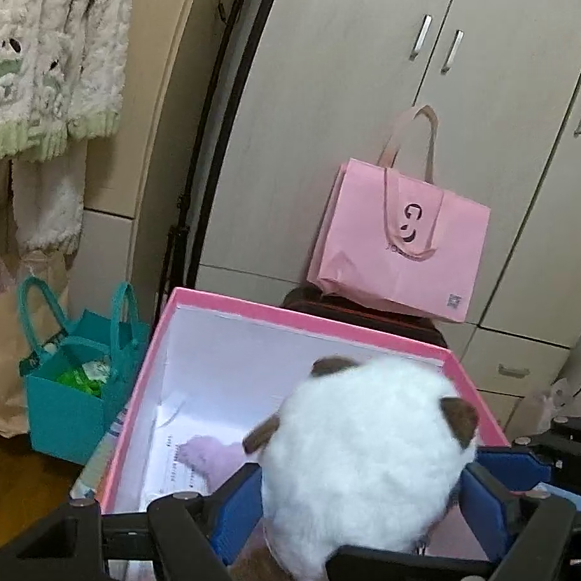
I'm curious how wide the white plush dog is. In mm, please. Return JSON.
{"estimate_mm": 78}
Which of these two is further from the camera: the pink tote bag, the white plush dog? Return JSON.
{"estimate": "pink tote bag"}
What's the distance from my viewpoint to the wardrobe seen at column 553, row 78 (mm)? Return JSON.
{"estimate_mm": 862}
